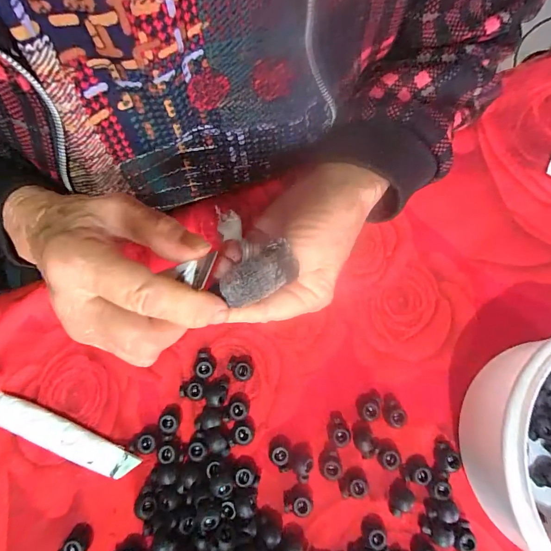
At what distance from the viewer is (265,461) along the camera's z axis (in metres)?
0.252

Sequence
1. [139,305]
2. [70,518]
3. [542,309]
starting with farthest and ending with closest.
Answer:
[542,309], [70,518], [139,305]

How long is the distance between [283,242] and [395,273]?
0.437 feet

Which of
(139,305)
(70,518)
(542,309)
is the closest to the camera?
(139,305)

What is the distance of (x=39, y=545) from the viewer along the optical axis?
8.65 inches

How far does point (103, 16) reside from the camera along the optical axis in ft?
0.477

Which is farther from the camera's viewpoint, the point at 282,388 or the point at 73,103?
the point at 282,388

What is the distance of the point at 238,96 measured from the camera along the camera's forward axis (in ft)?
0.688

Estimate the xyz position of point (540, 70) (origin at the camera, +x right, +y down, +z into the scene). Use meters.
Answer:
(0.235, -0.183, 0.340)

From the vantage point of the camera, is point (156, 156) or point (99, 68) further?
point (156, 156)

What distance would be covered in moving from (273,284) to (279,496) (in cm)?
15.9

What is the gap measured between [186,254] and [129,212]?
3.9cm

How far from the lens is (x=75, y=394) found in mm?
241

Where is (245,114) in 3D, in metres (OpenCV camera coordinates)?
(-0.019, -0.099, 0.221)

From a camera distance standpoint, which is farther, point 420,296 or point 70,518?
point 420,296

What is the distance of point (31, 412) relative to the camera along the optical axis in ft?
0.768

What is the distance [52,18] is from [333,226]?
0.164 meters

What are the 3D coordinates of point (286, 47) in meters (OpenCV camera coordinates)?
(0.005, -0.118, 0.187)

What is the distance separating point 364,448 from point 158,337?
0.171 metres

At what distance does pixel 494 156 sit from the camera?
0.321 metres

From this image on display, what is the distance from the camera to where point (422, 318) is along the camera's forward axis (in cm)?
28.9

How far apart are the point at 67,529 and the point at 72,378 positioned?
0.319 ft

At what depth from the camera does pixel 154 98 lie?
0.617 ft
